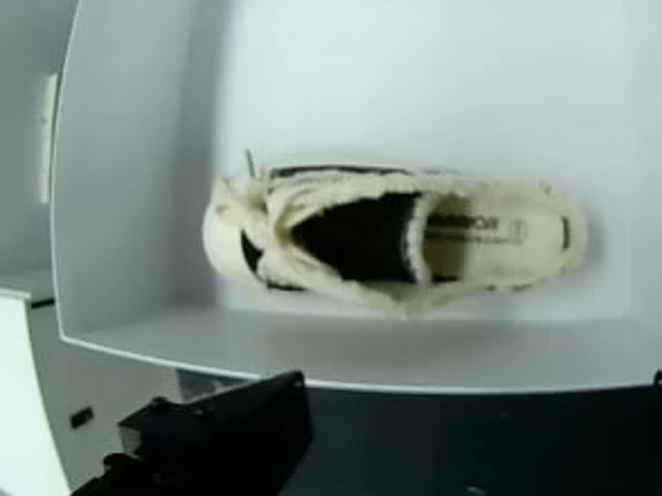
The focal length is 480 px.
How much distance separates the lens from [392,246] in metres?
0.27

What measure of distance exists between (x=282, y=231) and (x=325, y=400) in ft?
0.53

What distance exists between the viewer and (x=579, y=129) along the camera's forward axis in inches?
11.82

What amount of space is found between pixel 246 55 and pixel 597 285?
1.091ft

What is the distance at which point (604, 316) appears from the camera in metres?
0.30

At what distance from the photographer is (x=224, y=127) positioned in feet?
1.25

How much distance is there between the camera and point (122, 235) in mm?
336

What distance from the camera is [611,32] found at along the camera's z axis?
0.29 metres

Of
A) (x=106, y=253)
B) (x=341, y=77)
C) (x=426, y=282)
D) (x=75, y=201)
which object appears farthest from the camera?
(x=341, y=77)

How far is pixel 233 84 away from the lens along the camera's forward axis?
1.236 feet

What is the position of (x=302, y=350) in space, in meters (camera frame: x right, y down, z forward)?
(-0.018, 0.058, 0.272)

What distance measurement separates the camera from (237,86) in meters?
0.38

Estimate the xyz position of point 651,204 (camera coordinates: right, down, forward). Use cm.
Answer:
(20.2, -2.7, 25.2)

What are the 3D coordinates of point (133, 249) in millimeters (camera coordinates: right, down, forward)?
(-155, 3, 348)

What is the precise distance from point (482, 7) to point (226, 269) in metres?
0.27

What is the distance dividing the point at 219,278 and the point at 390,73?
0.21 m

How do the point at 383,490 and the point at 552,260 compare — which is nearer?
the point at 552,260

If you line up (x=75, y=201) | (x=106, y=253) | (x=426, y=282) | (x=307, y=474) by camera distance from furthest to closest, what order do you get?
(x=307, y=474) → (x=106, y=253) → (x=75, y=201) → (x=426, y=282)

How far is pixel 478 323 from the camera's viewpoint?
32.9cm

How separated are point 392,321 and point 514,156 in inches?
5.86

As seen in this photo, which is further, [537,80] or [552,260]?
[537,80]

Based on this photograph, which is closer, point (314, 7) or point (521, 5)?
point (521, 5)

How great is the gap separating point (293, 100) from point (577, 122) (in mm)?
217
